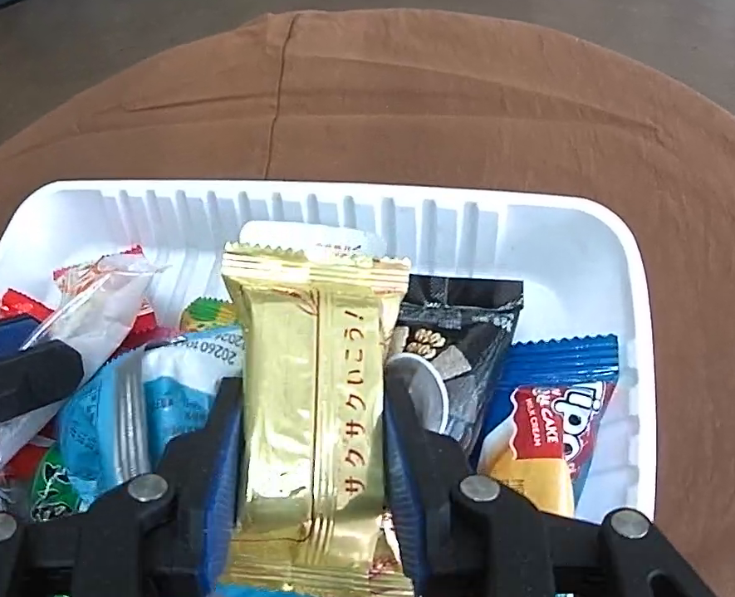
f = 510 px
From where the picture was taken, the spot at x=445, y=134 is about 236 mm away.
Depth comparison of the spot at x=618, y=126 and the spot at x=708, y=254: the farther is the spot at x=618, y=126.
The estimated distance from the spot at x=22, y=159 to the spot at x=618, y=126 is 366 mm.
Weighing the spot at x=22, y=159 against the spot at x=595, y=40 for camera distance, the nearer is the spot at x=22, y=159.
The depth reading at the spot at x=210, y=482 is 76 mm.
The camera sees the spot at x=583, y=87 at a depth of 244 mm.
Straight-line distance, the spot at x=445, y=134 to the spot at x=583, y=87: 89 mm.
